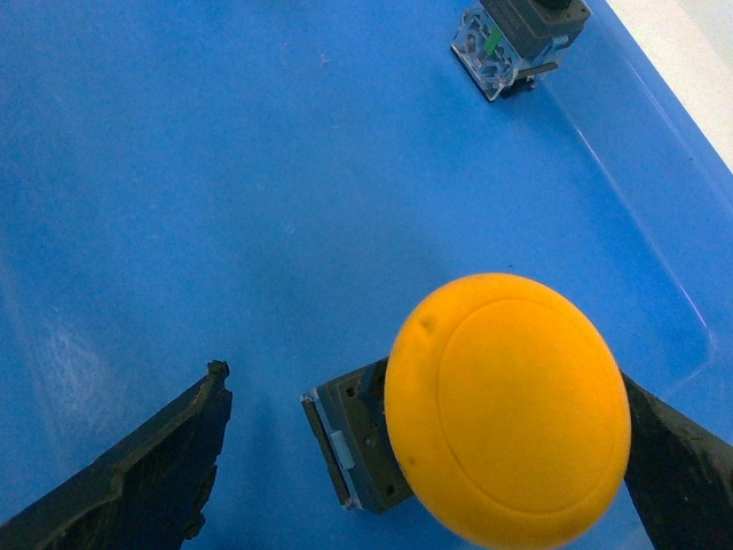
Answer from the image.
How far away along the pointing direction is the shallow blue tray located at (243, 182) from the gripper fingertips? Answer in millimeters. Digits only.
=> 64
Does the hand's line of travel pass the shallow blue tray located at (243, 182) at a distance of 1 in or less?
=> nope
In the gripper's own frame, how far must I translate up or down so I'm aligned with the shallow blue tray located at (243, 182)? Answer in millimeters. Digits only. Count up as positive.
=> 26
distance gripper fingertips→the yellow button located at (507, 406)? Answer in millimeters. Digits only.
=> 42
